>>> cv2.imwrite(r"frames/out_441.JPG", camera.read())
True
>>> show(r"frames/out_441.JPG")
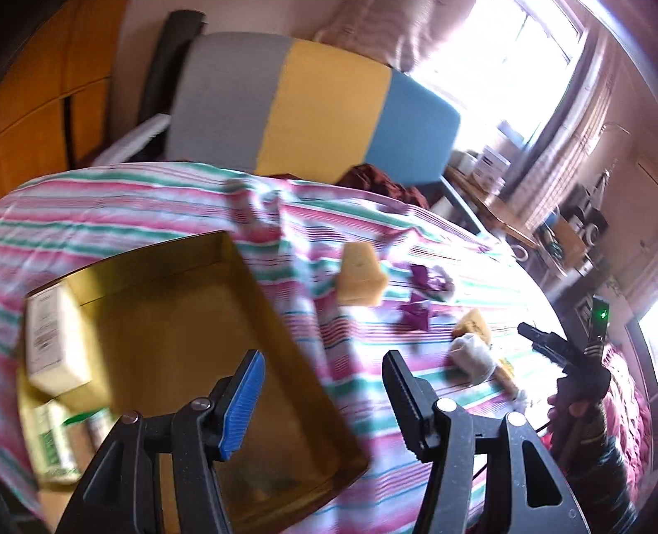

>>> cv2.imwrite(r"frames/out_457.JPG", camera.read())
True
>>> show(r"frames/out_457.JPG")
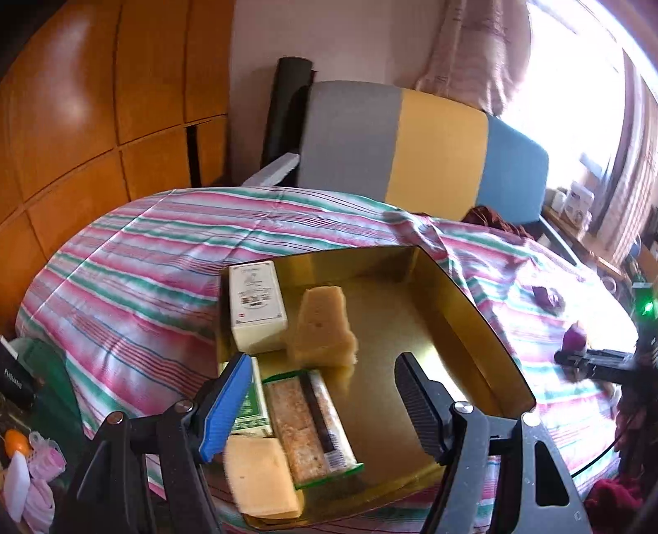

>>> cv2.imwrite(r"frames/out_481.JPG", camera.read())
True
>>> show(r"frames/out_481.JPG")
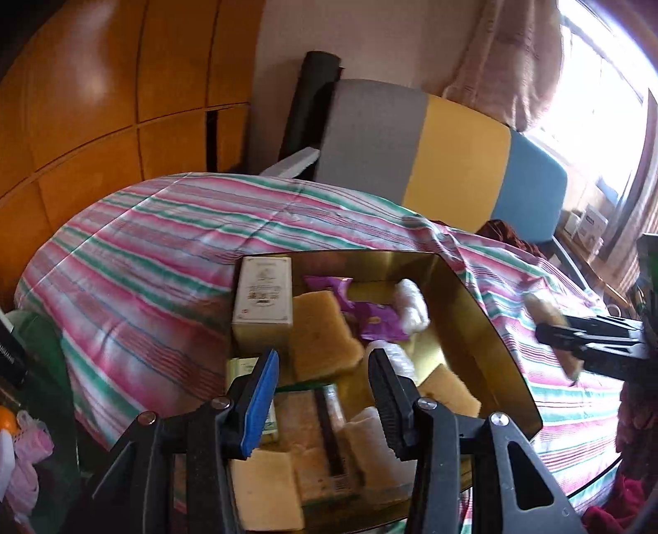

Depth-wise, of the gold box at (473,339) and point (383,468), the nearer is point (383,468).
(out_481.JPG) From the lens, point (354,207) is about 51.7 cm away.
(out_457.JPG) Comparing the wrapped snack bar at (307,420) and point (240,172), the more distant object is point (240,172).
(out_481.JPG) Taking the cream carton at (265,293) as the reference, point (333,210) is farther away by 26.0 cm.
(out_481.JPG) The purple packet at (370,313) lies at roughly 26.2 cm from the camera.
